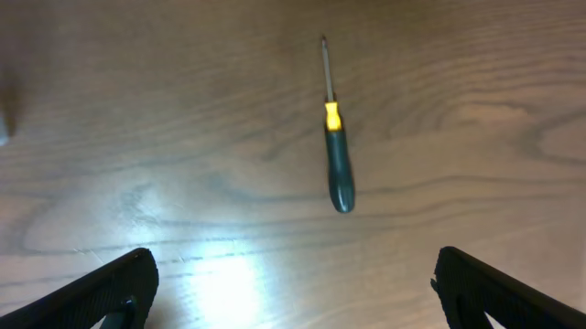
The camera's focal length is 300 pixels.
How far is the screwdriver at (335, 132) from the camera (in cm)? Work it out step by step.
True size ≈ 14.5 cm
Opposite edges: (327, 44), (344, 212)
Size in the image = √((344 - 327)² + (212 - 44)²) = 169 px
Depth = focal length · true size / size in the image = 300 · 14.5 / 169 = 25.7 cm
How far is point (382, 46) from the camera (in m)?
0.254
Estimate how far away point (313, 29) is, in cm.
24.3
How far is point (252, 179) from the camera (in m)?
0.264
